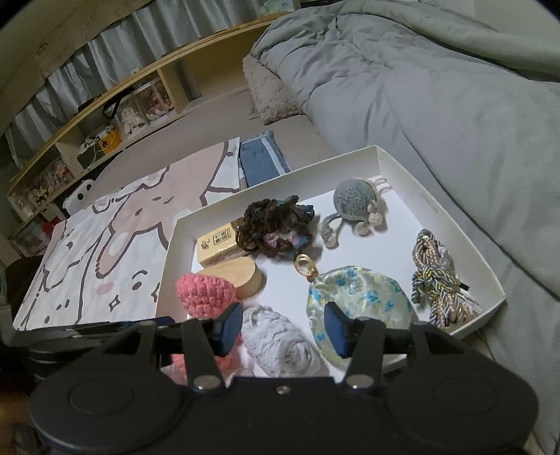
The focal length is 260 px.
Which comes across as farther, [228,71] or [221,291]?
[228,71]

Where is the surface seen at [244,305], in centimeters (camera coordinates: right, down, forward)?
(-4.5, 6.8, 28.2)

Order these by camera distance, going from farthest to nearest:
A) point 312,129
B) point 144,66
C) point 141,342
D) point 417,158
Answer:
1. point 144,66
2. point 312,129
3. point 417,158
4. point 141,342

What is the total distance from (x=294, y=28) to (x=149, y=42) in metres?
0.93

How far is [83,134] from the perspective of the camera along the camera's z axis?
1099 mm

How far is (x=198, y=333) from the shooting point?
0.08 metres

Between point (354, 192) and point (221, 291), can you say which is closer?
point (221, 291)

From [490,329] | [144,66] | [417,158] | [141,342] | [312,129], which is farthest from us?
[144,66]

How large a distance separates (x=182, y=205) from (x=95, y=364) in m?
0.47

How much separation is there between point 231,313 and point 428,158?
10.51 inches

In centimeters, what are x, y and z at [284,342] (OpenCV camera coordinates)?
(-0.1, 7.8, 19.7)

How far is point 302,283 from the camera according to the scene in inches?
10.98

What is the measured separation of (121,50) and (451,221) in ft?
5.28

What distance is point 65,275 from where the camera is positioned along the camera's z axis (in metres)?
0.46

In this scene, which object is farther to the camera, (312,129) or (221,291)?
(312,129)

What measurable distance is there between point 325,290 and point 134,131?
1.30 meters

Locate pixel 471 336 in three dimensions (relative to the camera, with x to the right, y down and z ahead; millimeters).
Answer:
(173, 87, 187)

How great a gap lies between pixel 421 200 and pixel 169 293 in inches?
12.26

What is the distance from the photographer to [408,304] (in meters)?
0.20

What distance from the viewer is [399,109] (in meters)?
0.31

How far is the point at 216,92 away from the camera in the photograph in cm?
111.1

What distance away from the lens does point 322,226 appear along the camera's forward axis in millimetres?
306

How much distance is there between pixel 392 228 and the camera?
28.9 centimetres
